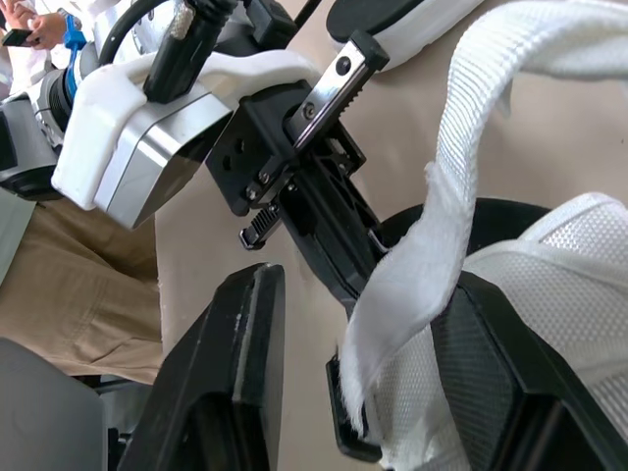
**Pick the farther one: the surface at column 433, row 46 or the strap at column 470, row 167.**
The surface at column 433, row 46

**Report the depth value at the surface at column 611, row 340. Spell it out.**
Eighty-two millimetres

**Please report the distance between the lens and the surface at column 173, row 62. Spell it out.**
One hundred two millimetres

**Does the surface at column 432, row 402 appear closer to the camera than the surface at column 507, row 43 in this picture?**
No

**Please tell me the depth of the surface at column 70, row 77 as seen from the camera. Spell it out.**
Two hundred fifteen millimetres

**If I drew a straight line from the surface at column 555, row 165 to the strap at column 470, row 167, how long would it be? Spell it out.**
One hundred twelve millimetres

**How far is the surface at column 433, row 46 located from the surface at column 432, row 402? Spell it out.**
One hundred ninety-eight millimetres

